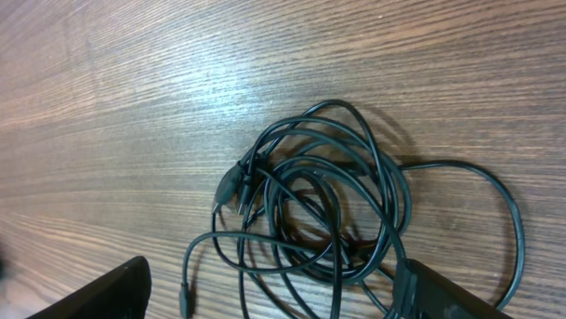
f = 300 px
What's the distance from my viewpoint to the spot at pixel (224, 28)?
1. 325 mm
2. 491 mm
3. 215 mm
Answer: 3
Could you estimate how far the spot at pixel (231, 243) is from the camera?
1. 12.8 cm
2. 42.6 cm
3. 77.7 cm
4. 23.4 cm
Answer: 4
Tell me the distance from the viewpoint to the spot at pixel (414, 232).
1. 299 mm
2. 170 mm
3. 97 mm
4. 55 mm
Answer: 2
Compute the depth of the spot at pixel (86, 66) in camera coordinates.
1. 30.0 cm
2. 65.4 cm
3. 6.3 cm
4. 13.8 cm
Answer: 1
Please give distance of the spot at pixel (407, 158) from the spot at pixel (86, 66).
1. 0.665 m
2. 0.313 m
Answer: 2
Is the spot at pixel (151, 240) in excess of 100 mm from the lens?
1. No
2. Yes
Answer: 2
